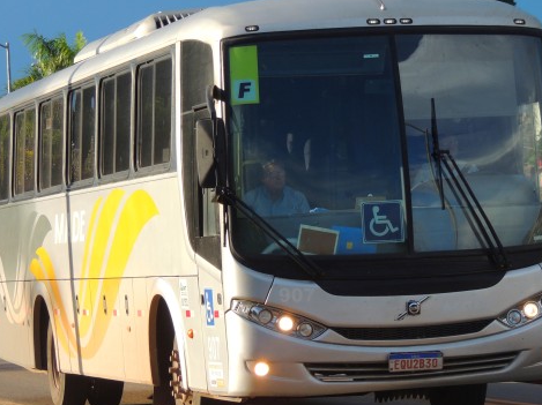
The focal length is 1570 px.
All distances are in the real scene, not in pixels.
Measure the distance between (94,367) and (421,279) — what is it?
4.62 m

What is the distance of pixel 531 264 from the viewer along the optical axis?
36.5 feet

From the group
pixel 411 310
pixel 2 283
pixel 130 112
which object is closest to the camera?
pixel 411 310

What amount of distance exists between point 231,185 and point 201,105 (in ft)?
2.15

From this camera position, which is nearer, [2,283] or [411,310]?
[411,310]

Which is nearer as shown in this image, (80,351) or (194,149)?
(194,149)

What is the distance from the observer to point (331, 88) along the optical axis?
11.2 m

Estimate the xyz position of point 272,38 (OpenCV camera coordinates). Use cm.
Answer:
(1, -118, 1133)

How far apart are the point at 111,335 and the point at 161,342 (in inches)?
48.5

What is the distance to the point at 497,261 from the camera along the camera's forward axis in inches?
434

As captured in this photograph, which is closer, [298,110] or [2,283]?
[298,110]

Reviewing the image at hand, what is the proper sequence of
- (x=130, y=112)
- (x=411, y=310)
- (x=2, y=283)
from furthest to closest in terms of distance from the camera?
(x=2, y=283) → (x=130, y=112) → (x=411, y=310)

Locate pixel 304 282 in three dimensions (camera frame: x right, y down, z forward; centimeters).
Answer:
(23, 55, 1084)

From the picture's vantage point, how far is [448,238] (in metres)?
11.1

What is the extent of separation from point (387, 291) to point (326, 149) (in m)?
1.12

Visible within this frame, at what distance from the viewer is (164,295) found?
40.7 feet

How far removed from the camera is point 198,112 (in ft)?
38.4

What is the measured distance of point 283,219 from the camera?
36.1 ft

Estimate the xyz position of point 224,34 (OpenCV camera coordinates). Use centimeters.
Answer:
(-33, -122, 1138)

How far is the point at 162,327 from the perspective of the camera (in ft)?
42.0

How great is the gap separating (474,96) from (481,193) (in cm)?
74

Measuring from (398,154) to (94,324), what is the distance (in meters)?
4.48

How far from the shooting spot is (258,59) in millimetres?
11310
